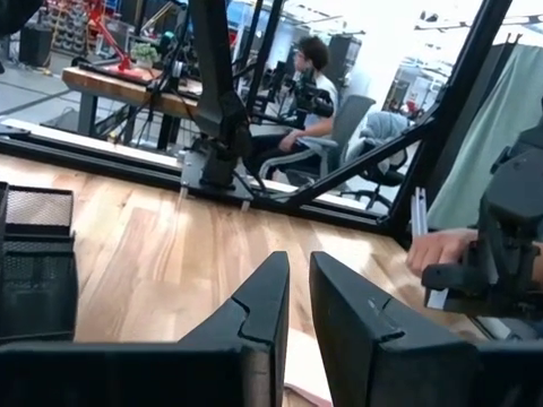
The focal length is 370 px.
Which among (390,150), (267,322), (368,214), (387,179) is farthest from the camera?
(387,179)

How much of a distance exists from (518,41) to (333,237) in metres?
2.798

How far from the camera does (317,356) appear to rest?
342mm

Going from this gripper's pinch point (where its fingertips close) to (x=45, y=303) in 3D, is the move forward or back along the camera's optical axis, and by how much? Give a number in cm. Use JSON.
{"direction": "forward", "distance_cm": 19.1}

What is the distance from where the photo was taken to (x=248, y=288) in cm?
7.9

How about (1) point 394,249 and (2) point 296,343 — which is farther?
(1) point 394,249

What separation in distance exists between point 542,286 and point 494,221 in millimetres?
108

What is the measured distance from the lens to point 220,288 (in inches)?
16.07

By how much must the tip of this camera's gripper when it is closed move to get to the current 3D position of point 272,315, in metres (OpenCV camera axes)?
(-0.010, 0.000, -0.043)

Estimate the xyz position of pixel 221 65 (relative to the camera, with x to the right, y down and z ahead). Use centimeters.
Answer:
(-7.7, -21.3, 56.4)

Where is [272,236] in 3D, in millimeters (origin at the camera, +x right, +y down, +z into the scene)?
(1, 52, 573)

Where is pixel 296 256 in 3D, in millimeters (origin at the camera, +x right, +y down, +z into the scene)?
(37, 77, 536)

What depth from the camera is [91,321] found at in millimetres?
310

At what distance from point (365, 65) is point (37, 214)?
168.14 inches

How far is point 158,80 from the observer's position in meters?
1.558

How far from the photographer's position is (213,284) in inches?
16.20

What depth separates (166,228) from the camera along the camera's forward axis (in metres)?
0.495

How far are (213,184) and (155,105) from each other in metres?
1.028

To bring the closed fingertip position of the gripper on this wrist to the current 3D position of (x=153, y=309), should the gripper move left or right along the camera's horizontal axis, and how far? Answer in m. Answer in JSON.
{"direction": "left", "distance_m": 0.122}

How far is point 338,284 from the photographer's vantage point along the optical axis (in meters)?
0.081

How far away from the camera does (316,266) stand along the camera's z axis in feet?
0.314

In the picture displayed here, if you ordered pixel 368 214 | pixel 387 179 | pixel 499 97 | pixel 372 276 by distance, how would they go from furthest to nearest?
1. pixel 387 179
2. pixel 499 97
3. pixel 368 214
4. pixel 372 276

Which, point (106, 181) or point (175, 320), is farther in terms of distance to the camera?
point (106, 181)

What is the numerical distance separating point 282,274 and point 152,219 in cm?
45.1

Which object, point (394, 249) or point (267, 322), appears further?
point (394, 249)

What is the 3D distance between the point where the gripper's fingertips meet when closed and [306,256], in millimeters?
439

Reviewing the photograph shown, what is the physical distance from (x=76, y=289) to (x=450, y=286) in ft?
1.245
